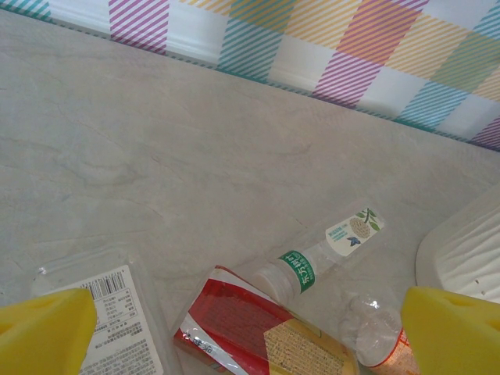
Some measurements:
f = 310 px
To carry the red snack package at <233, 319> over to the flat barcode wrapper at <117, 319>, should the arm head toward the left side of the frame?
yes
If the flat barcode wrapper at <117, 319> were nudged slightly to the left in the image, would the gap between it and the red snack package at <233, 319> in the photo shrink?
no
